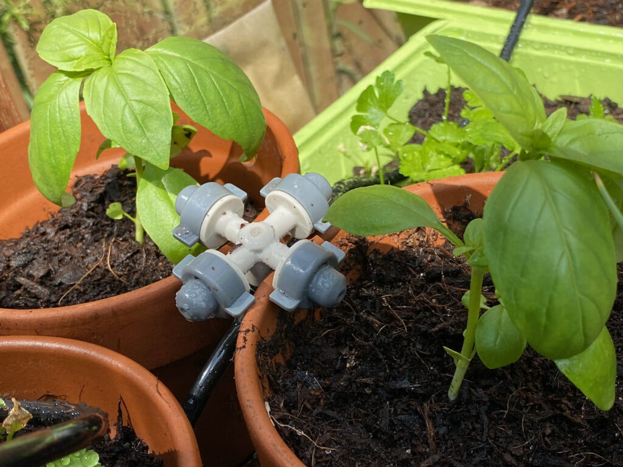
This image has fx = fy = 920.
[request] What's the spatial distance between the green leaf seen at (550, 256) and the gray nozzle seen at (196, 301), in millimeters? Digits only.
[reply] 130
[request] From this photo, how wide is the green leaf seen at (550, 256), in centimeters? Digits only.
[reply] 3.5
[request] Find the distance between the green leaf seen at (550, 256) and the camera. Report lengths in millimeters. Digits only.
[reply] 257
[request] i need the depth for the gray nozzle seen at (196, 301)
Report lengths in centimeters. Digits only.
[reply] 32.7
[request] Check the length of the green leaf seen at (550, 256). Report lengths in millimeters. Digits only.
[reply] 56
